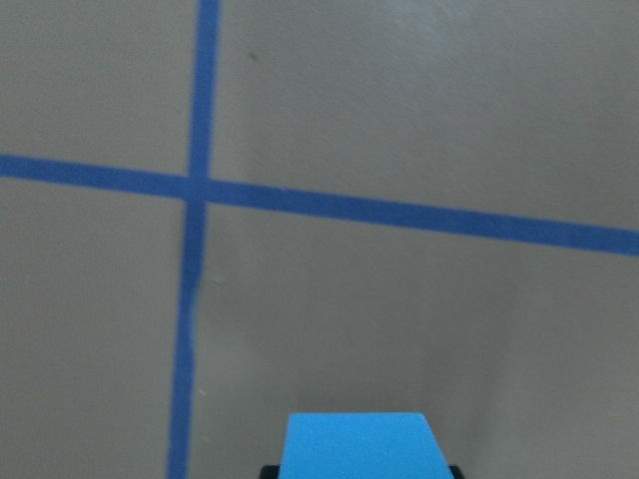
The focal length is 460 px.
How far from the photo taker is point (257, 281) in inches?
7.99

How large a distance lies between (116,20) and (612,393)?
0.267 meters

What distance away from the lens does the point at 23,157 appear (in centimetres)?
21.0

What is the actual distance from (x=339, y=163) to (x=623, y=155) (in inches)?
4.55

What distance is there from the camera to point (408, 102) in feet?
0.635

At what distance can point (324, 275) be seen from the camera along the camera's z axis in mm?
200

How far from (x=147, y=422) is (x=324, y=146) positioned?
0.488 ft

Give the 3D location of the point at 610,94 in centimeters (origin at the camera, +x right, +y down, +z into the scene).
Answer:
(11.8, -5.8, 18.6)

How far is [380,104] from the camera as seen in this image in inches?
7.66

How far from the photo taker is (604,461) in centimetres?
19.4

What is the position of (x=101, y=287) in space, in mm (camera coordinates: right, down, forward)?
(-99, 23, 209)

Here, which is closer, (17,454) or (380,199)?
(380,199)

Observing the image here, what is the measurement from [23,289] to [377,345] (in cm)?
16.5

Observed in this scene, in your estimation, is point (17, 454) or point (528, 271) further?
point (17, 454)

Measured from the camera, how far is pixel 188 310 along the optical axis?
20.6 centimetres

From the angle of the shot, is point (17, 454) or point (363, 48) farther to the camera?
point (17, 454)

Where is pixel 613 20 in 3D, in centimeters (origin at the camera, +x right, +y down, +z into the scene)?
(11.9, -8.8, 18.5)

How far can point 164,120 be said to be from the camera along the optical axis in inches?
7.99

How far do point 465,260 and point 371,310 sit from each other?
1.77 inches

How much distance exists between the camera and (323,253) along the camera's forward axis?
7.86 inches

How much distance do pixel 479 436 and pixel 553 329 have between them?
5.6 cm
